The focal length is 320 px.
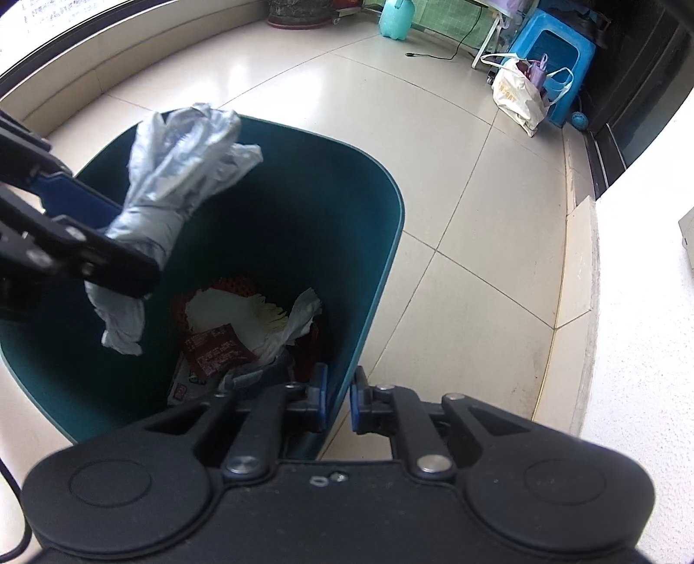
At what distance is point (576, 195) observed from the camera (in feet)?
2.195

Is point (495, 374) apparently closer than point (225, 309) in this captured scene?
No

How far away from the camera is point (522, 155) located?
2.481 ft

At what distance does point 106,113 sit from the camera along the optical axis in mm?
582

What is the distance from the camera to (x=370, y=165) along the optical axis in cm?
16.8

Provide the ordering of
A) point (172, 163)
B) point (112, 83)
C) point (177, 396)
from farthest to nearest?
point (112, 83)
point (177, 396)
point (172, 163)

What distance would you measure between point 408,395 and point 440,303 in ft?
1.377

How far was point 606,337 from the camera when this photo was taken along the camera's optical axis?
1.215 ft

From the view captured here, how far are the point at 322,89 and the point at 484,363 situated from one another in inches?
29.62

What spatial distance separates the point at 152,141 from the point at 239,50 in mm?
1036

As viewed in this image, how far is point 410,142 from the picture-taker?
666mm

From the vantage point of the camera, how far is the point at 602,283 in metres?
0.442

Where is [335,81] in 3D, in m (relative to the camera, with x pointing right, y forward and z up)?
(-0.026, 0.753, 0.596)

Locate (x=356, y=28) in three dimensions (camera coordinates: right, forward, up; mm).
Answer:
(53, 1024, 1140)

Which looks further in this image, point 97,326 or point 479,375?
point 479,375

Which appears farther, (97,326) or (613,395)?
(613,395)

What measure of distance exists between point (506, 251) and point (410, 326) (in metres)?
0.276

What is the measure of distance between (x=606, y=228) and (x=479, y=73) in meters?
0.933

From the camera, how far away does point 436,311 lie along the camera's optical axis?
19.13 inches

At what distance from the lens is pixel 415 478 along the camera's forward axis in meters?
0.053

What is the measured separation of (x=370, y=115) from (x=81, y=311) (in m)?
0.728

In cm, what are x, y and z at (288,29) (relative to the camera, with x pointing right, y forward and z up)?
(-21.9, 92.8, 104.4)

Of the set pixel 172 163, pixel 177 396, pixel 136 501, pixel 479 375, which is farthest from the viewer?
pixel 479 375
